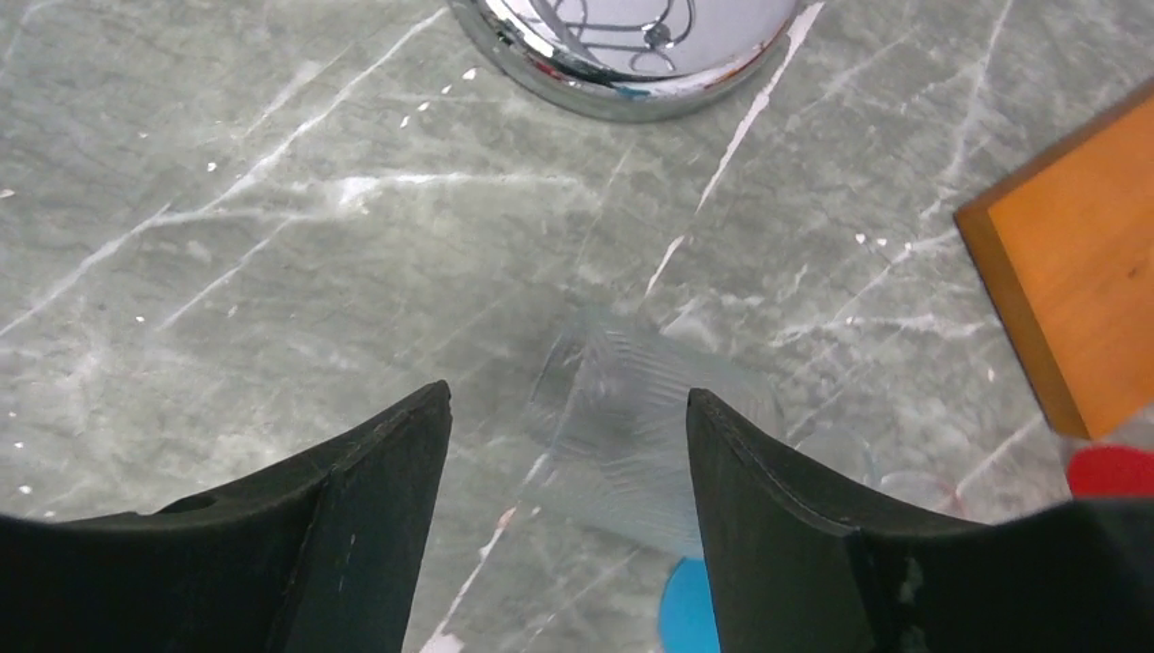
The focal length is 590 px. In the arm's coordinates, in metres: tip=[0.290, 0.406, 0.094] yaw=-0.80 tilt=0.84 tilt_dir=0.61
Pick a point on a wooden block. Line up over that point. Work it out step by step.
Wooden block: pixel (1055, 227)
Spot straight below the gripper: (538, 363)
Offset right in the picture ~ 0.218 m
Offset up in the picture ~ 0.056 m
Picture right, in the arm's axes = (cos(yaw), sin(yaw)) = (cos(-0.80), sin(-0.80)) = (0.697, -0.717)
Picture up, in the arm's axes = (-sin(yaw), cos(yaw)) = (0.717, 0.697)
Move = offset right * picture right + offset up * picture up = 0.218 * (0.697, -0.717) + 0.056 * (0.717, 0.697) = (0.192, -0.117) m
Goal = tip + move = (0.290, 0.406) + (0.192, -0.117) = (0.482, 0.289) m
Distance to move = sqrt(0.192**2 + (-0.117)**2) = 0.225 m
Lined up before moving (within 0.02 m)? 0.225 >= 0.02, so no
